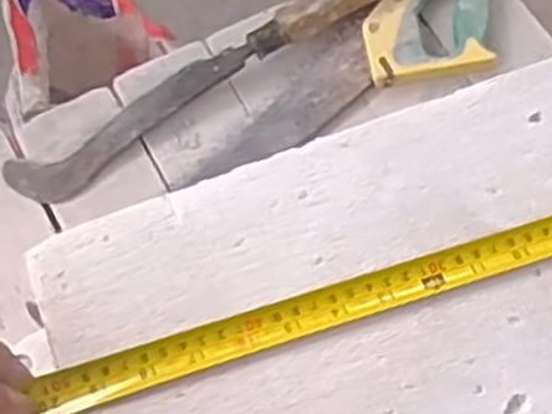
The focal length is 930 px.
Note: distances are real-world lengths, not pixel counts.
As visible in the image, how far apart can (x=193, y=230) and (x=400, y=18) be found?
46.6 cm

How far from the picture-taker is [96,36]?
1284mm

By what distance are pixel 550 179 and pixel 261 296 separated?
0.17 meters

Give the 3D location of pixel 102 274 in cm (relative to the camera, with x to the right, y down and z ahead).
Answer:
(-9.0, 3.5, 49.2)

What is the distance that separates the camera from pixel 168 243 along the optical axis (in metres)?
0.50

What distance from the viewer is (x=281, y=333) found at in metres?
0.47

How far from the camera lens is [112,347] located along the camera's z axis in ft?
1.55

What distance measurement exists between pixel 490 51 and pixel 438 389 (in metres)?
0.50

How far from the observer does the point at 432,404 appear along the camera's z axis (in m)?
0.45

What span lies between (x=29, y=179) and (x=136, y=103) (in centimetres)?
11.8

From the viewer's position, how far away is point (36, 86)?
1073 mm

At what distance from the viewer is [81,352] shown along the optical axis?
0.47 meters

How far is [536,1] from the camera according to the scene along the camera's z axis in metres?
1.68

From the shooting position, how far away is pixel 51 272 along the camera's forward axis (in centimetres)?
49.4

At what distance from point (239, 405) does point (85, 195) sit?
1.420ft

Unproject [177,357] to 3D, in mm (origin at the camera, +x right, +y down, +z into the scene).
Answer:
(-49, 76, 470)

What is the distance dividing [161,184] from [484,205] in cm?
41.4

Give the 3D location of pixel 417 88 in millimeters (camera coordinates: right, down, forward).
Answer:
(133, -111, 872)
